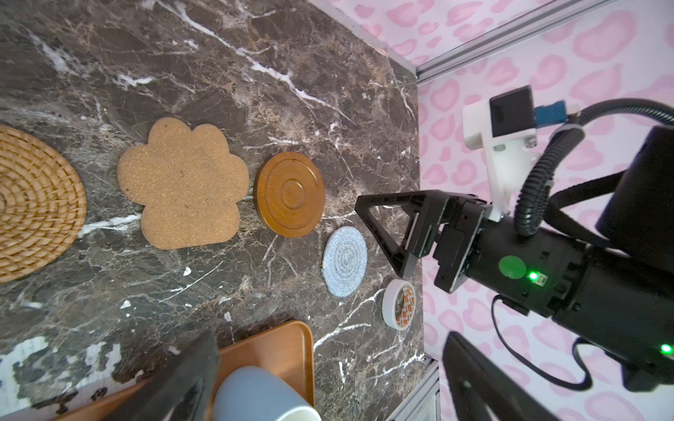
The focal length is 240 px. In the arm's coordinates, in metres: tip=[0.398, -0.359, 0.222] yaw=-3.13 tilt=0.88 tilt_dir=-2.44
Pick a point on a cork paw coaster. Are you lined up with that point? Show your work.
Cork paw coaster: pixel (181, 174)
Spot straight below the gripper: (186, 271)
Error right in the picture ≈ -0.009 m
Error up in the picture ≈ 0.091 m
Picture right, in the arm's axes = (cos(yaw), sin(yaw)) = (cos(-3.13), sin(-3.13)) = (-1.000, -0.012)
Picture up, in the arm's axes = (-sin(yaw), cos(yaw)) = (0.012, -1.000)
Move = error right * picture right + error up * picture up = -0.009 * (-1.000, -0.012) + 0.091 * (0.012, -1.000) = (0.010, -0.091) m
Target = tip + move = (0.398, -0.359) + (0.010, -0.091) = (0.408, -0.450) m
Distance to move = sqrt(0.010^2 + (-0.091)^2) = 0.092 m
Lined up (within 0.02 m)? 0.092 >= 0.02, so no
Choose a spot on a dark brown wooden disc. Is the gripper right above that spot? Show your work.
Dark brown wooden disc: pixel (289, 193)
Spot straight below the gripper: (186, 271)
Error right in the picture ≈ 0.116 m
Error up in the picture ≈ 0.083 m
Picture right, in the arm's axes = (cos(yaw), sin(yaw)) = (cos(-3.13), sin(-3.13)) = (-1.000, -0.012)
Picture up, in the arm's axes = (-sin(yaw), cos(yaw)) = (0.012, -1.000)
Move = error right * picture right + error up * picture up = 0.116 * (-1.000, -0.012) + 0.083 * (0.012, -1.000) = (-0.115, -0.084) m
Target = tip + move = (0.398, -0.359) + (-0.115, -0.084) = (0.283, -0.443) m
Distance to move = sqrt((-0.115)^2 + (-0.084)^2) = 0.142 m
Lined up (within 0.02 m)? 0.142 >= 0.02, so no
